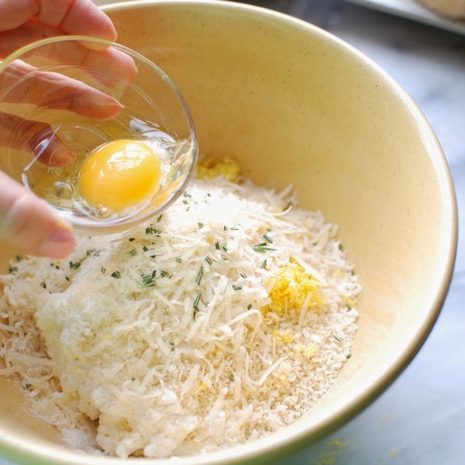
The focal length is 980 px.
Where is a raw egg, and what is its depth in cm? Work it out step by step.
Position in the image: (120, 174)
Edges: (80, 191), (160, 159)
Span in pixels = sqrt((160 - 80)^2 + (191 - 159)^2) = 86 px
Actual span ≈ 3.5 cm
Distance = focal length * actual span / span in pixels = 980 * 3.5 / 86 = 39.9 cm
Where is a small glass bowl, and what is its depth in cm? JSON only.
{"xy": [84, 119], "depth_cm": 42.8}
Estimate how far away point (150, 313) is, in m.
0.39
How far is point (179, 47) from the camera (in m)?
0.46
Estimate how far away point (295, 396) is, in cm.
39.7
